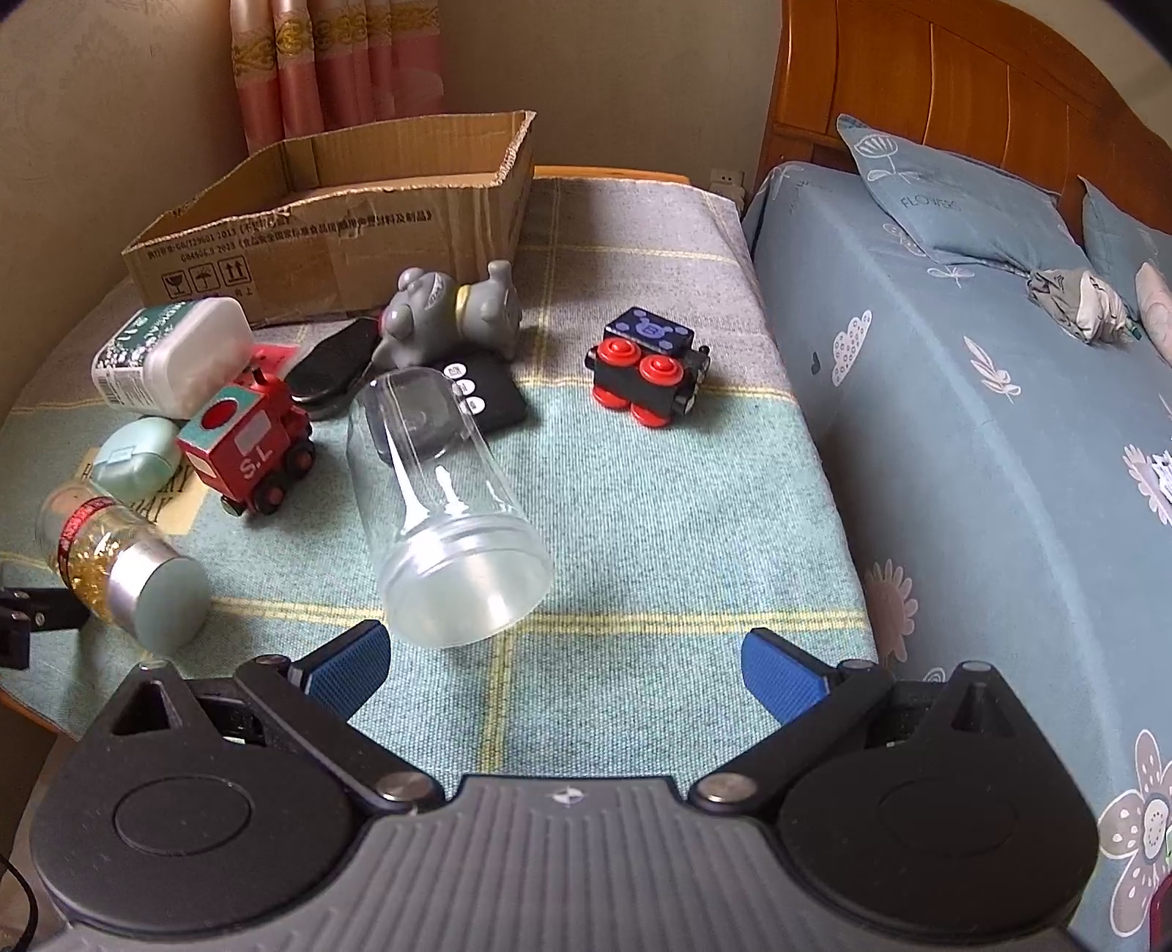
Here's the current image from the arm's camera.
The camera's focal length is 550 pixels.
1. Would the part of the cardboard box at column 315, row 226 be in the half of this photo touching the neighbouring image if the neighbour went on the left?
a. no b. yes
b.
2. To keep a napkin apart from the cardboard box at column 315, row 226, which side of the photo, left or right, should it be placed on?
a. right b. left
a.
